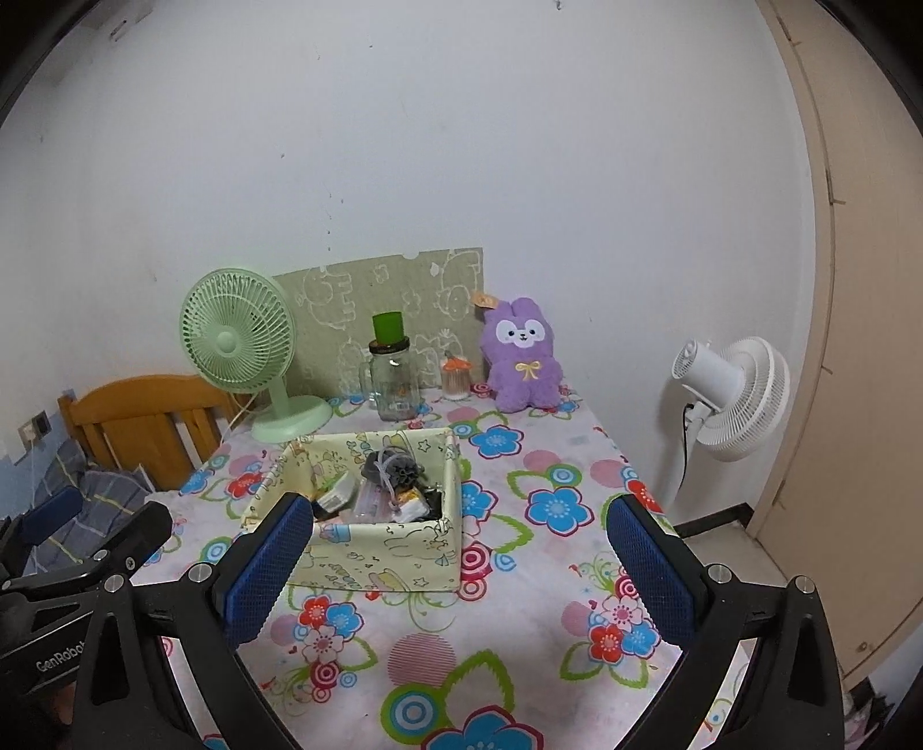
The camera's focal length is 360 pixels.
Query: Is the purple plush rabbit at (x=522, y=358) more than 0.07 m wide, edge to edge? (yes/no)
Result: Yes.
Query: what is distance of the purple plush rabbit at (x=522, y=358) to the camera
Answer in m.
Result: 0.611 m, roughly.
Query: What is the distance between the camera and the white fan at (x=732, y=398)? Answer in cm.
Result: It's 58.4 cm away.
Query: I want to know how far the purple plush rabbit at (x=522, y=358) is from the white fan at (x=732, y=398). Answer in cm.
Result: roughly 47.0 cm
